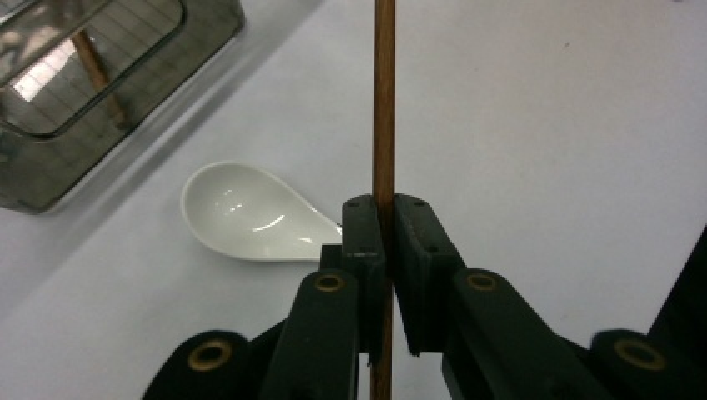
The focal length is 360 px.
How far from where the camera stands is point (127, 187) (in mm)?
178

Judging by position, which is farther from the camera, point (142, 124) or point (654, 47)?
point (654, 47)

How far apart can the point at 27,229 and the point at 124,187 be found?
0.153ft

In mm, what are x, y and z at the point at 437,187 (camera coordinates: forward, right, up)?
(186, 43, 7)

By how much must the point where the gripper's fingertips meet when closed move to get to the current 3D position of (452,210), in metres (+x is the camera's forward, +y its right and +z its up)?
(0.070, 0.041, 0.002)

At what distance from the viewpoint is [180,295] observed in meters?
0.166

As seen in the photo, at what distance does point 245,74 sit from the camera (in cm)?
19.8

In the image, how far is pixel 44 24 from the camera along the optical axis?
0.392 feet

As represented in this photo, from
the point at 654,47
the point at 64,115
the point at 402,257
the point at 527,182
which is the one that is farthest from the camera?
the point at 654,47

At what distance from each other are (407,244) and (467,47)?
169 millimetres

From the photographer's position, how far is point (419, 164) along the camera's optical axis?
189mm

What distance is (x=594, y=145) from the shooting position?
0.643 ft

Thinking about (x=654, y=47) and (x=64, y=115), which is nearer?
(x=64, y=115)

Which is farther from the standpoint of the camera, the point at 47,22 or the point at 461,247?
the point at 461,247

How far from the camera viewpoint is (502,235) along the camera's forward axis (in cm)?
18.1

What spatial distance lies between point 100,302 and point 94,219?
0.040 metres

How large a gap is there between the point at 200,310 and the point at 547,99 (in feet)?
0.696

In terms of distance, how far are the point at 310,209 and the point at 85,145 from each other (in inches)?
4.20

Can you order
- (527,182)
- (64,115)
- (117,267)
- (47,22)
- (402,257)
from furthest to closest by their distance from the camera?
(527,182)
(117,267)
(64,115)
(47,22)
(402,257)

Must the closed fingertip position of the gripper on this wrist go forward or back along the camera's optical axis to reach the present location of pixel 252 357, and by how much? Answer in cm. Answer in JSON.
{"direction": "back", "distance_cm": 5.5}

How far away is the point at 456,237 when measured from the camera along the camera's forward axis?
179 mm

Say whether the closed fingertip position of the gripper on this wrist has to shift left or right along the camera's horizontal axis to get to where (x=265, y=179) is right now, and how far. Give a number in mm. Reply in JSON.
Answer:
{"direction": "left", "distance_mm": 50}

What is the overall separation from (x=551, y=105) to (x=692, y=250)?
0.335 ft

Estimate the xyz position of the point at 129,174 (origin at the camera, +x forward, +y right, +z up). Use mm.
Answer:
(180, -112, 13)

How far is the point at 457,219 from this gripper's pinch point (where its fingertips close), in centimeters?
8.1

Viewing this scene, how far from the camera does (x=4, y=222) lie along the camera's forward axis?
171 mm

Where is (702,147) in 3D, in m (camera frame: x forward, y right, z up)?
(0.198, 0.193, 0.029)
